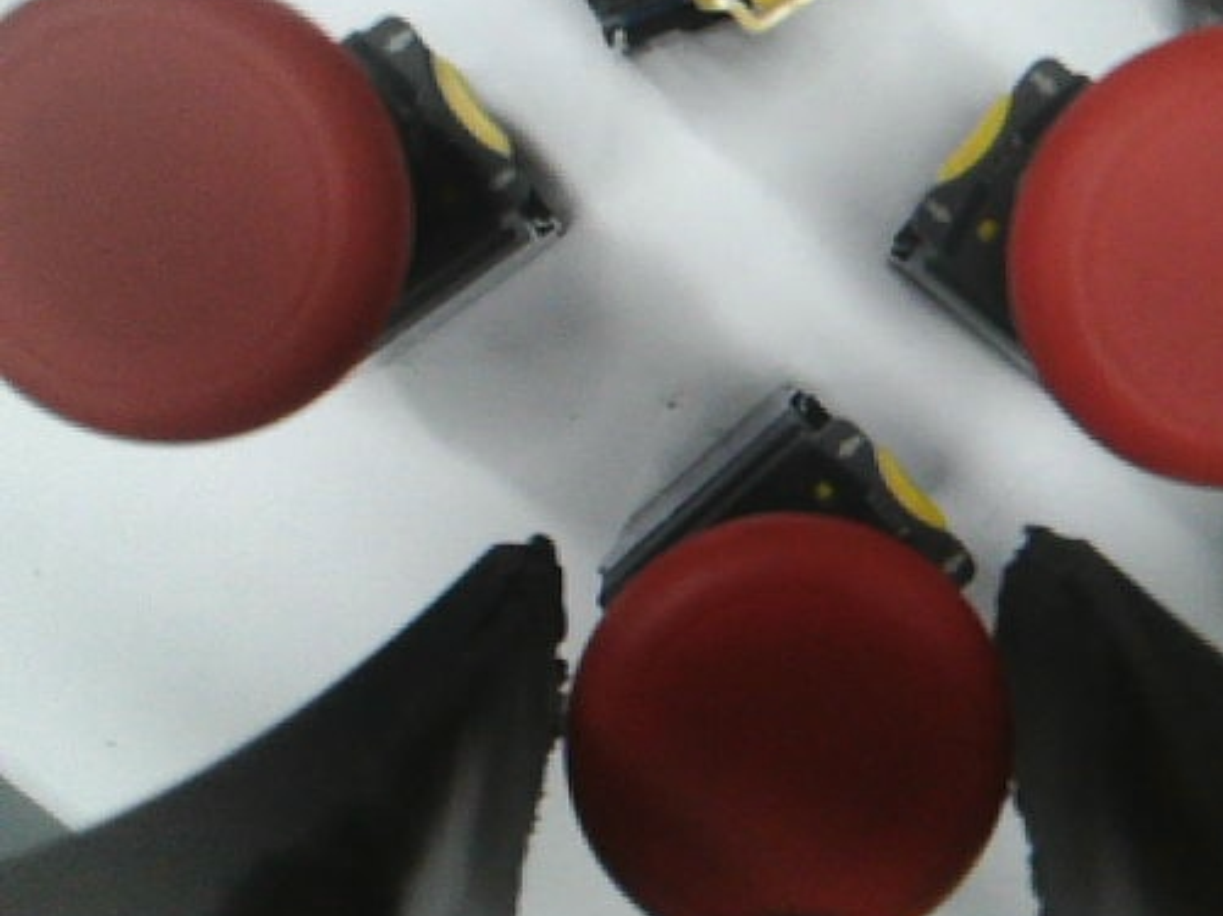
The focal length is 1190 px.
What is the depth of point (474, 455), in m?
0.17
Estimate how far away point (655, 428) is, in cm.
17.5
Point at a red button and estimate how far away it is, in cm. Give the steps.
Location: (789, 709)
Endpoints: (571, 737), (1007, 722)
Size in the image = √((1007 − 571)² + (737 − 722)²) = 436 px
True size ≈ 3.8 cm
Depth = focal length × true size / size in the image = 1190 × 3.8 / 436 = 10.4 cm
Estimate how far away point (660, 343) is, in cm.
17.4
